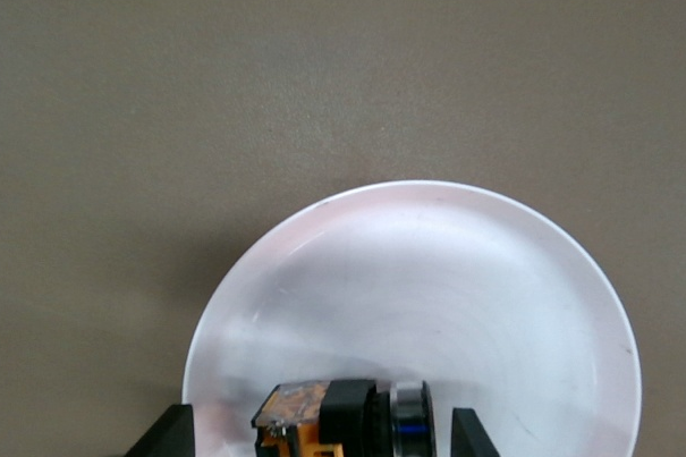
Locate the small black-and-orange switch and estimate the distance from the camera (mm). [341, 431], 160 mm
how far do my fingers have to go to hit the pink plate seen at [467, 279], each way 58 mm to the right, 48 mm up, 27 mm forward
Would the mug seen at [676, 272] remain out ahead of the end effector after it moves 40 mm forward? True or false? I don't see any mug in this image.
